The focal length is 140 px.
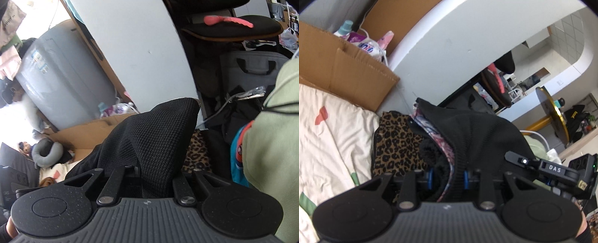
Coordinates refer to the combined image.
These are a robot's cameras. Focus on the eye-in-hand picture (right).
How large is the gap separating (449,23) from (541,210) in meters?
0.458

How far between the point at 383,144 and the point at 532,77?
11.141 ft

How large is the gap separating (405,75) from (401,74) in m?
0.015

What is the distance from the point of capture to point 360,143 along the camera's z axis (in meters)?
0.391

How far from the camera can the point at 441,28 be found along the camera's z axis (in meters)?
0.334

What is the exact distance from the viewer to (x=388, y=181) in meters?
0.081

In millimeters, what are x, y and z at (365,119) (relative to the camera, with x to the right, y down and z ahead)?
(-297, -43, 433)

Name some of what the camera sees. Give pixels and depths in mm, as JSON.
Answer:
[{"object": "white wall panel", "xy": [449, 40], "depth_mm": 378}, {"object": "cream bed cover", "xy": [332, 130], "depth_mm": 325}, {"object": "cardboard box", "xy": [345, 71], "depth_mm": 331}, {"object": "leopard-print cloth", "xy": [394, 144], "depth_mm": 419}]

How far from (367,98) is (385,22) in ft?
1.258

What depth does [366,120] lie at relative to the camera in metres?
0.433

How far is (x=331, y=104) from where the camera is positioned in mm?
350

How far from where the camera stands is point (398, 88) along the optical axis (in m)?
0.482

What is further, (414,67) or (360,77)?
(414,67)

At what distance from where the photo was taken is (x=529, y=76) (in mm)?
2646

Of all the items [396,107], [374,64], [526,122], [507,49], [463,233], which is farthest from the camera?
[526,122]

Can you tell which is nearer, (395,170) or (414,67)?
(395,170)

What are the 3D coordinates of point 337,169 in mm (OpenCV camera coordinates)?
(-318, 110, 293)

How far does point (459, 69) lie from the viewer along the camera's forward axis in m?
0.470
